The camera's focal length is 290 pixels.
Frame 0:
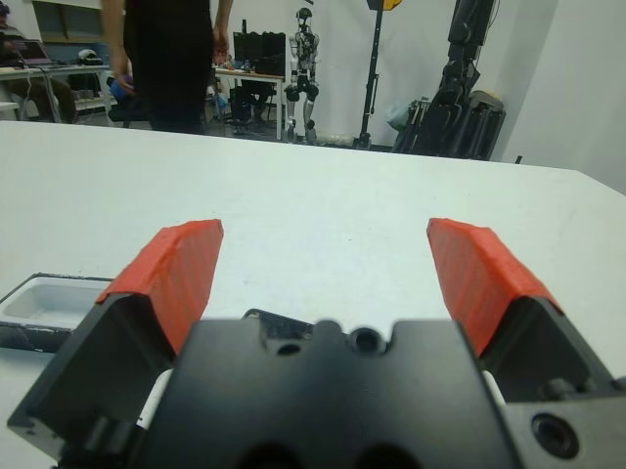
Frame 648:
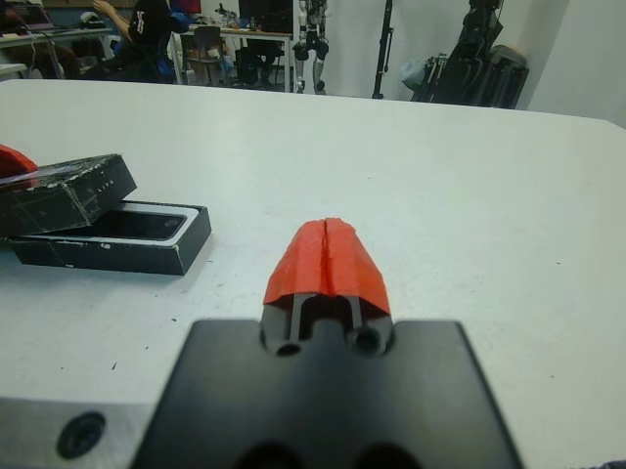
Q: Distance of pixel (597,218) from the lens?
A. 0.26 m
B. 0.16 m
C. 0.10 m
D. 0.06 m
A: A
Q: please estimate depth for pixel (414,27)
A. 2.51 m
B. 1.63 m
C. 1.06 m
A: A
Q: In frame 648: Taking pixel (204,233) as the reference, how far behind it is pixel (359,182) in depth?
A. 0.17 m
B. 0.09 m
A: B
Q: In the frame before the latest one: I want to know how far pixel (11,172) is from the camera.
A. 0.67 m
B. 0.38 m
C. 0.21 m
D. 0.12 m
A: B
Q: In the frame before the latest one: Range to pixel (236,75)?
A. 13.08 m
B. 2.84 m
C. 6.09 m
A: B
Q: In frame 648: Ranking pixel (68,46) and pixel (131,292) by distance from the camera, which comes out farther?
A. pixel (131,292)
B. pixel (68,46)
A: B
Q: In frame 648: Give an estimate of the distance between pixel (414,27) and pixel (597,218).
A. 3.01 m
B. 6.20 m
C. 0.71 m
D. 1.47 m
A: A
